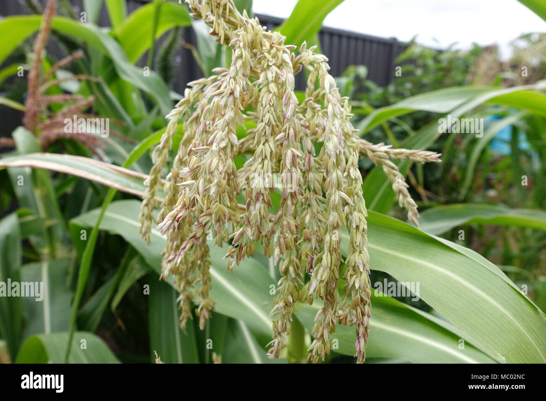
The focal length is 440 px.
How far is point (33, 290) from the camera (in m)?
0.570
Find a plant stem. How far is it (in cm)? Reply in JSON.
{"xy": [296, 342], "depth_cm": 39.0}
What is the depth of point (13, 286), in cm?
52.9
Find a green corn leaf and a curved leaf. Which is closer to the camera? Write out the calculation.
Green corn leaf: pixel (58, 350), depth ≈ 43.4 cm
Curved leaf: pixel (403, 335), depth ≈ 34.4 cm
Depths: 34.4 < 43.4
Closer to the camera: curved leaf
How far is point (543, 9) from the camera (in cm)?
37.1
